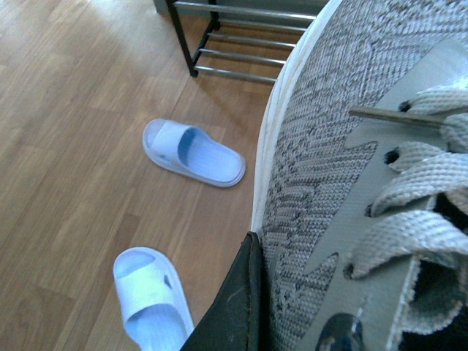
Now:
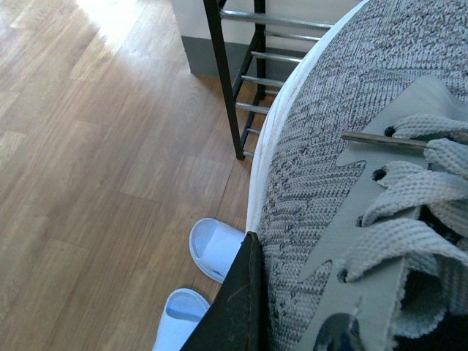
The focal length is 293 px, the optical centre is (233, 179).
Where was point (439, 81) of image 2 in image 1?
moved
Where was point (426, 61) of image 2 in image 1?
moved
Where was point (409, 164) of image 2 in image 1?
moved
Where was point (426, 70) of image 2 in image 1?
moved
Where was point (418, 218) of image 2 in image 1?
on the gripper
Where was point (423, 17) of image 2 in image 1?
out of view
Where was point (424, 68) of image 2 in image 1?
moved
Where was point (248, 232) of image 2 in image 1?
on the gripper
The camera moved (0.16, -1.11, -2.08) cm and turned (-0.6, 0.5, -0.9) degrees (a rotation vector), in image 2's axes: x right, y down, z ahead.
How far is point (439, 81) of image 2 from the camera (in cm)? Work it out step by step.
Same point in image 1: it moved, so can't triangulate
Depth ≈ 8.2 cm
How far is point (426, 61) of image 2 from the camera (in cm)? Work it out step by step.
Same point in image 1: it moved, so can't triangulate
Depth ≈ 8.8 cm
